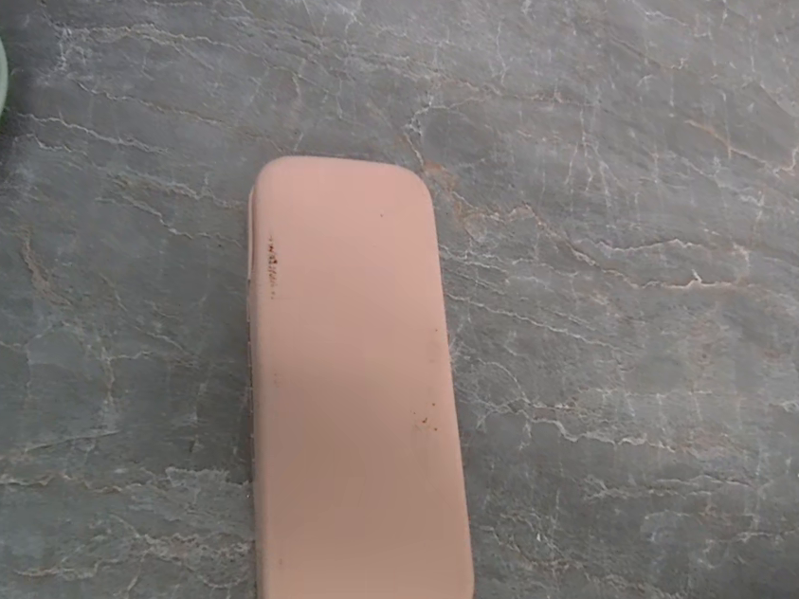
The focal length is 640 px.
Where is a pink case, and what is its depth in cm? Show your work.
Position in the image: (364, 558)
Endpoints: (254, 412), (453, 392)
Apparent size = √((453 − 254)² + (412 − 392)²) = 200 px
True size ≈ 6.9 cm
Distance = focal length × true size ÷ apparent size = 640 × 6.9 ÷ 200 = 22.1 cm
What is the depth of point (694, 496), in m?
0.295
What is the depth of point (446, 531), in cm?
21.6
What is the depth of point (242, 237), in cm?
25.2
